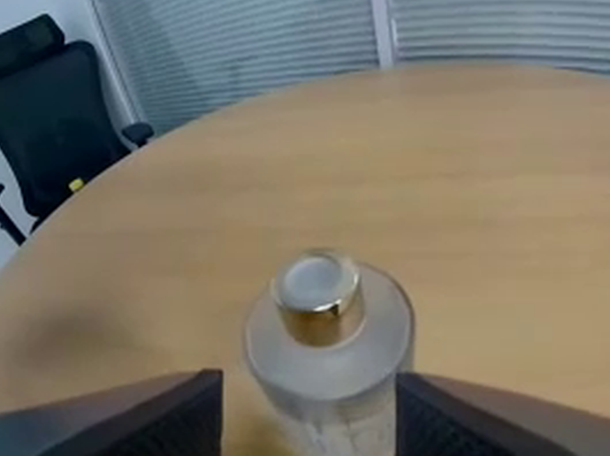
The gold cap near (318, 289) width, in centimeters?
2.9 centimeters
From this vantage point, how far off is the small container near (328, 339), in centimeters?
11.2 centimeters
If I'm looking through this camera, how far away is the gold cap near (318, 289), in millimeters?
111 millimeters
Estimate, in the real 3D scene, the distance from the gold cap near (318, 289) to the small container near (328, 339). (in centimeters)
1.8 centimeters
